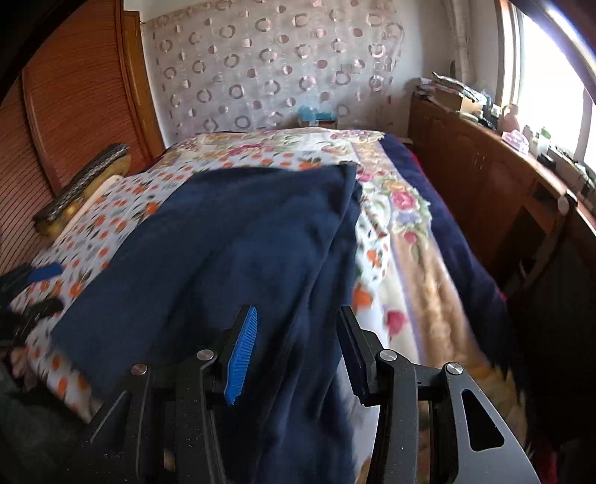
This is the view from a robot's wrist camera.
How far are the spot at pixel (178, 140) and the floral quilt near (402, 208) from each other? 2.28 m
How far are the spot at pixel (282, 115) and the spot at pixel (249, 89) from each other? 0.41 m
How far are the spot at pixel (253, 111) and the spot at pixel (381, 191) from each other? 1.65 m
